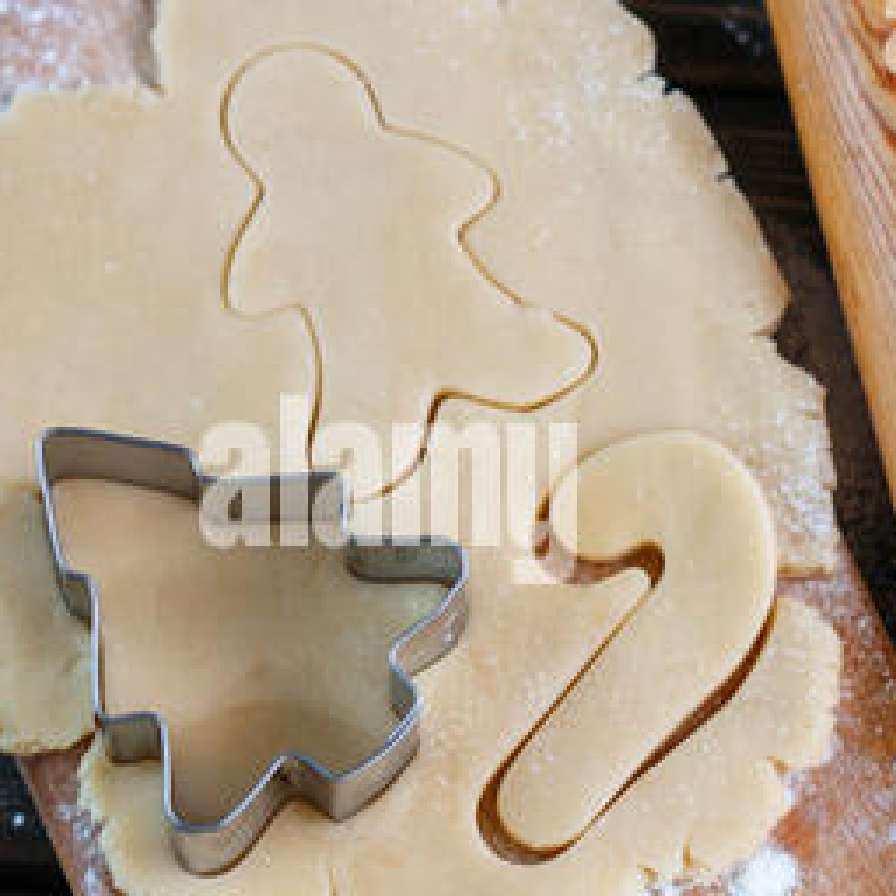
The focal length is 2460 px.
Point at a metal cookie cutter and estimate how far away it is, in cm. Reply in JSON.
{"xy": [274, 512], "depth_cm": 48.8}
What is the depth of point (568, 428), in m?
0.497
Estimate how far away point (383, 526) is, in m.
0.489
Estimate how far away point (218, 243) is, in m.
0.511
